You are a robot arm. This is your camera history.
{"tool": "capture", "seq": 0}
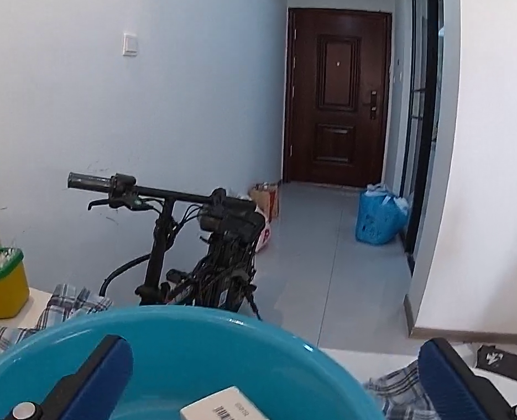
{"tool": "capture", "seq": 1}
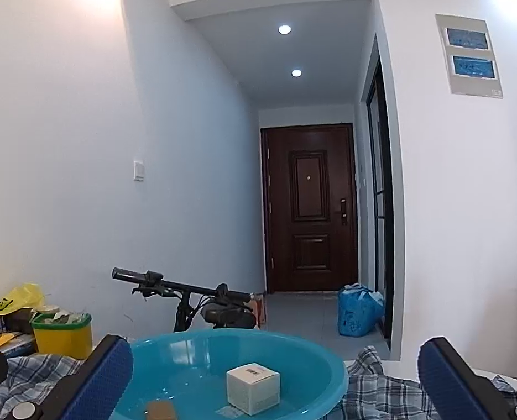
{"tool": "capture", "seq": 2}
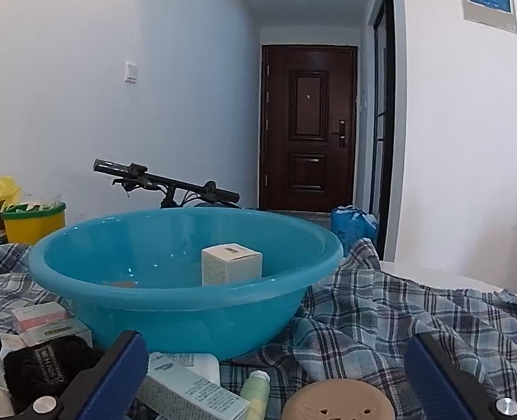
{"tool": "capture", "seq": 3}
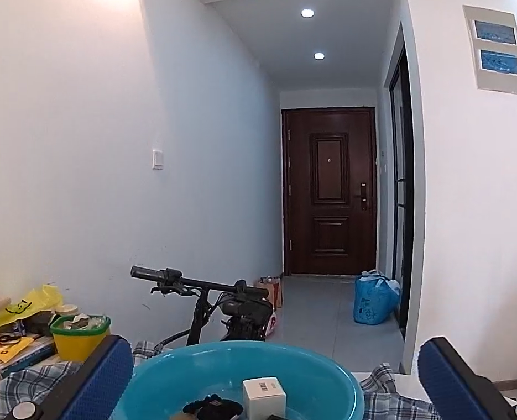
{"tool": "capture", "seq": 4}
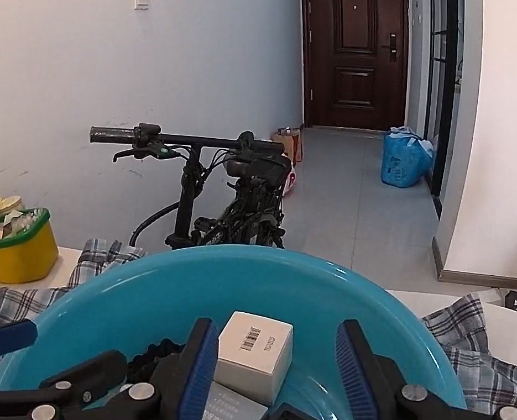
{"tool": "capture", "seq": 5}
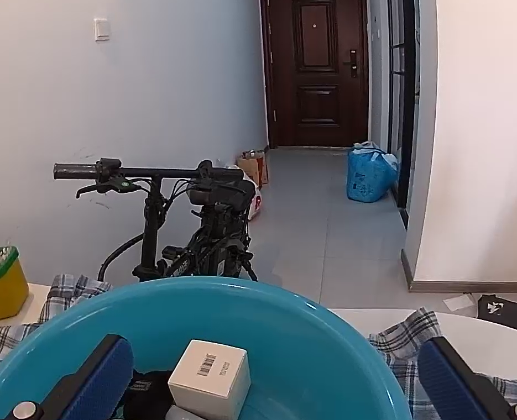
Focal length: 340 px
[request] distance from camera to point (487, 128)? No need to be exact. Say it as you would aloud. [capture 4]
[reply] One hundred eleven centimetres.
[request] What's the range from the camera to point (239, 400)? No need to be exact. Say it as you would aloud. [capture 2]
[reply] Eighteen centimetres.
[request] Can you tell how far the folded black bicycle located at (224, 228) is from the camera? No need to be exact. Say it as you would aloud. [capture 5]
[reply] One hundred thirty-one centimetres.
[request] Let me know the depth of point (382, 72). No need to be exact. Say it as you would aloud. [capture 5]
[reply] Two hundred eighty-six centimetres.
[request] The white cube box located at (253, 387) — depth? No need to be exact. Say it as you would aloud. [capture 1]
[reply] Forty-three centimetres.
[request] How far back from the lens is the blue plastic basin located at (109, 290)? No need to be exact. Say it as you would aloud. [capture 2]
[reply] Twenty-one centimetres.
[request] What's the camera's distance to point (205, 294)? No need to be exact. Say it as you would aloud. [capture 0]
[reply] One hundred seventeen centimetres.
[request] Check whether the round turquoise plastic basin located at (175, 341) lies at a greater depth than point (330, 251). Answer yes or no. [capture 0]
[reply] No.
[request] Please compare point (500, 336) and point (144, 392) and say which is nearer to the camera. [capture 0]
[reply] Point (144, 392).
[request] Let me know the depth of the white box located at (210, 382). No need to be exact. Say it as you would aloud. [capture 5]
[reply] Twenty-six centimetres.
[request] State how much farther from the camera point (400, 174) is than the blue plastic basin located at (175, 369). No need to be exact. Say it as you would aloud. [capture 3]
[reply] Two hundred thirty-two centimetres.
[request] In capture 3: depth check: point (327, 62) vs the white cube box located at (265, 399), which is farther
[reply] Point (327, 62).
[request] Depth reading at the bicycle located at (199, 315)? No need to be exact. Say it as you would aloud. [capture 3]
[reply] One hundred three centimetres.
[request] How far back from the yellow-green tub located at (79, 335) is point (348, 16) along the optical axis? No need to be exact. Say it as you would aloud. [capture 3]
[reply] One hundred fifty-nine centimetres.
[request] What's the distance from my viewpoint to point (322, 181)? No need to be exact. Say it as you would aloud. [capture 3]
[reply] Four hundred twenty-nine centimetres.
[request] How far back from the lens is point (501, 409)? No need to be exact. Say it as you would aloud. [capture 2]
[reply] Six centimetres.
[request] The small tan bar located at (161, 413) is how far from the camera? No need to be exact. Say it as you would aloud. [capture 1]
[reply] Forty centimetres.
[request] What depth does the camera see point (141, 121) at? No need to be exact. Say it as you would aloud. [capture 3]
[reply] One hundred forty-four centimetres.
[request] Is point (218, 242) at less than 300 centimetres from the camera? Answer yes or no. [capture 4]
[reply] Yes.
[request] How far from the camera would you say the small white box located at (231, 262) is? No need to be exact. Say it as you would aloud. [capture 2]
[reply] Forty-one centimetres.
